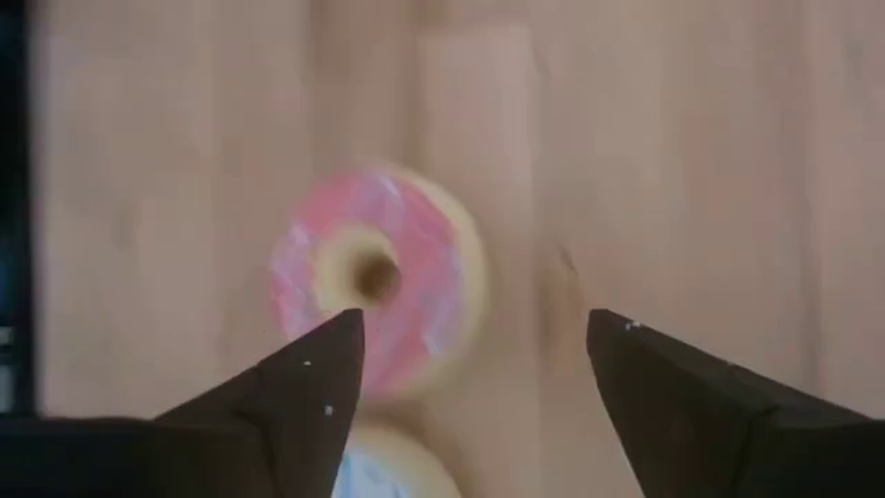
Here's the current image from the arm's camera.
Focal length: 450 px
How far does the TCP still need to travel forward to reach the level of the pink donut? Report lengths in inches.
The along-axis distance from the fingertips to the pink donut works out to 2.0 in.
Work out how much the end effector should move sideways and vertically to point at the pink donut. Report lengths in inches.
In the wrist camera view, aligning the jaws with the pink donut takes a move of 1.3 in to the left and 0.8 in up.
